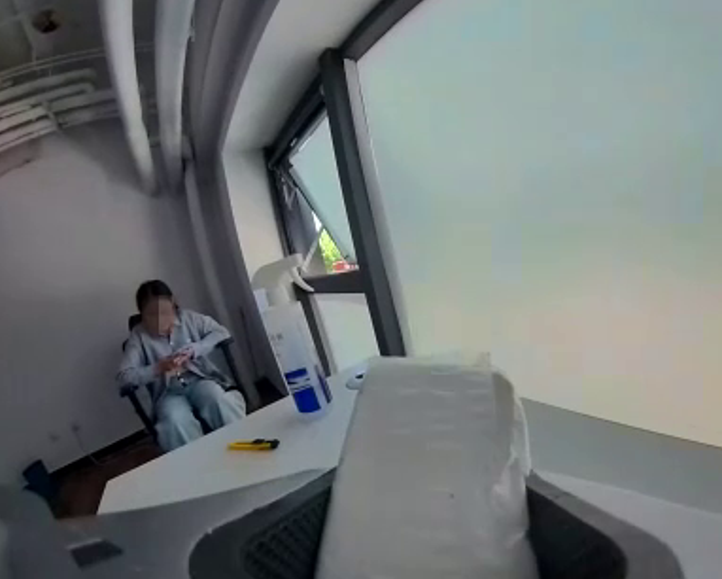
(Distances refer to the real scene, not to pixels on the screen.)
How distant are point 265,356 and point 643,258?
7.885 ft

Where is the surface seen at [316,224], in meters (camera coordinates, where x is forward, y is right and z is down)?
(1.769, -0.270, -0.391)

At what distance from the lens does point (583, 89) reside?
403 millimetres

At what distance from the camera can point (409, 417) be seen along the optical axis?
0.082m

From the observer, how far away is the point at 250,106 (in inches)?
47.92

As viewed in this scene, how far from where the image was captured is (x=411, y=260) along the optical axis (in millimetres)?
980

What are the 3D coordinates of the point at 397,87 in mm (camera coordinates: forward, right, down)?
(837, 86, -641)

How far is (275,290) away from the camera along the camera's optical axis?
0.419 metres

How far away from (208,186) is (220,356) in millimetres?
1295

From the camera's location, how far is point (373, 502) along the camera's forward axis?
0.213ft

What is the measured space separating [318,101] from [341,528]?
1.350 m

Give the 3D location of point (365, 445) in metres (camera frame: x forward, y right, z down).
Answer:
(0.080, 0.000, 0.047)

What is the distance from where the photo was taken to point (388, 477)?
6.9cm

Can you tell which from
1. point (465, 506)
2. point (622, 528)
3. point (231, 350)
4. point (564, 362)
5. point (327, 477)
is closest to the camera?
point (622, 528)

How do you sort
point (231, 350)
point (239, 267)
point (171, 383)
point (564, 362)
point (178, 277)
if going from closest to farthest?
point (564, 362) < point (171, 383) < point (231, 350) < point (239, 267) < point (178, 277)

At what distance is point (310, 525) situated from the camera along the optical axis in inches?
2.57

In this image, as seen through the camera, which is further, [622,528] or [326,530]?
[326,530]

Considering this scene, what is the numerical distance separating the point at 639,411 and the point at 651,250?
365mm

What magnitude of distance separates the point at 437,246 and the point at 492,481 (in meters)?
0.842

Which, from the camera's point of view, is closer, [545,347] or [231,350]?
[545,347]

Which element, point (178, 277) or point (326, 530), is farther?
point (178, 277)

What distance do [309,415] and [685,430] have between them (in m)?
0.767

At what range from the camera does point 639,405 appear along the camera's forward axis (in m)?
0.400
